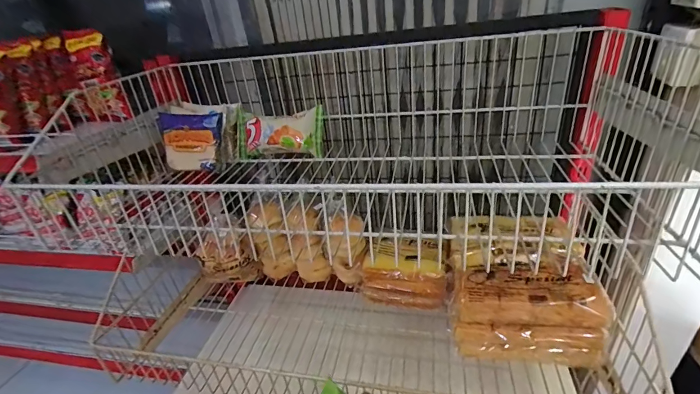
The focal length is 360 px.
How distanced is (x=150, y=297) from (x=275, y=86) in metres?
0.586

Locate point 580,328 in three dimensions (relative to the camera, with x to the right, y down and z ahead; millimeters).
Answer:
(352, 201, 543)

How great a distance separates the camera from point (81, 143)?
0.605 m

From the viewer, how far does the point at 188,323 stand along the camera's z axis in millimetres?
877

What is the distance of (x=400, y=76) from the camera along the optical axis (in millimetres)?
697

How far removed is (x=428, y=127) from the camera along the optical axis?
2.368ft

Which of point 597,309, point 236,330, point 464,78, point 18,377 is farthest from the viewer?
point 18,377

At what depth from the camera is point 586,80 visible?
2.071ft

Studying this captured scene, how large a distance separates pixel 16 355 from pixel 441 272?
4.735 feet

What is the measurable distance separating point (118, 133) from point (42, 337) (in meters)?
0.862

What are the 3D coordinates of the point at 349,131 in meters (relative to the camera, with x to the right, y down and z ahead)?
(0.000, -0.140, 0.762)

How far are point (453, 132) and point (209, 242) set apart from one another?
0.567 m

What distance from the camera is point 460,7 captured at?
32.10 inches

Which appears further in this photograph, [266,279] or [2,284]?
[2,284]

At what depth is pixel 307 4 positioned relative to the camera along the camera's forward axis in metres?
0.869

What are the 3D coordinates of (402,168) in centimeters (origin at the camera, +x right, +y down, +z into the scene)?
(10.2, -5.4, 68.9)

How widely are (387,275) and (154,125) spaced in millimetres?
575

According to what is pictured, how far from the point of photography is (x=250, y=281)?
864 mm

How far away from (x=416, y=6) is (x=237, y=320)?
0.817m

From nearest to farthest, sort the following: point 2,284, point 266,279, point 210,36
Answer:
point 266,279 < point 2,284 < point 210,36

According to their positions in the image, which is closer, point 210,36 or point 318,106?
point 318,106

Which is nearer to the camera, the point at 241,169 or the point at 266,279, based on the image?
the point at 241,169

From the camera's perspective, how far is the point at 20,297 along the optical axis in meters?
1.026
